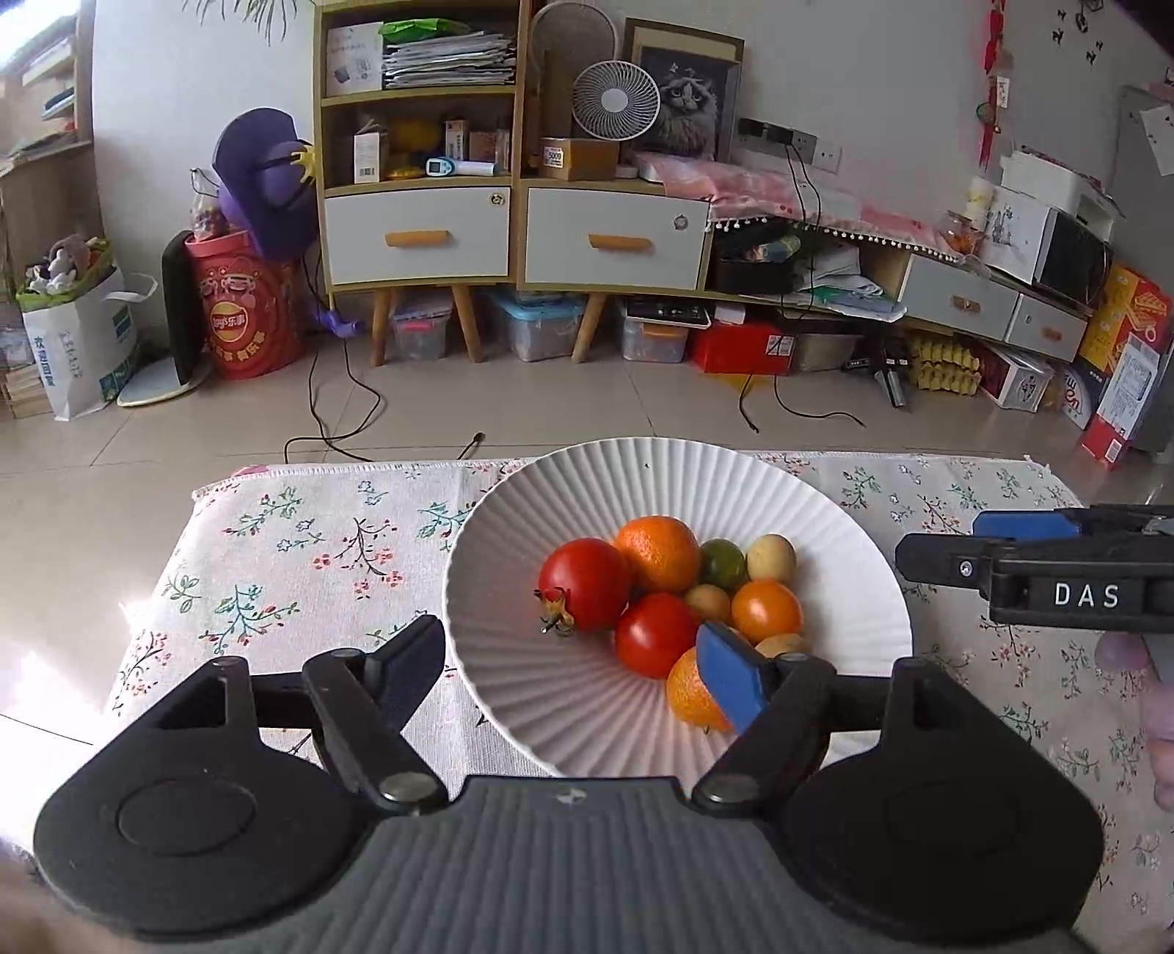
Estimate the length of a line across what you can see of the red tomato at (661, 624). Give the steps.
Physical size ≈ 3.5 cm
Edges: (627, 666), (683, 600)
Apparent size = √((683 - 627)² + (666 - 600)²) = 87 px
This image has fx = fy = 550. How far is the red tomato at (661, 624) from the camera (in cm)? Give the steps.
Depth = focal length × physical size / apparent size = 550 × 3.5 / 87 = 22.1 cm
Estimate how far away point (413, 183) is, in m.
0.830
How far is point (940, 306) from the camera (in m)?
1.073
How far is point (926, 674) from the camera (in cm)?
7.7
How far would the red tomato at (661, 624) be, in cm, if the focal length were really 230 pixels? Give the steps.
Depth = focal length × physical size / apparent size = 230 × 3.5 / 87 = 9.3 cm
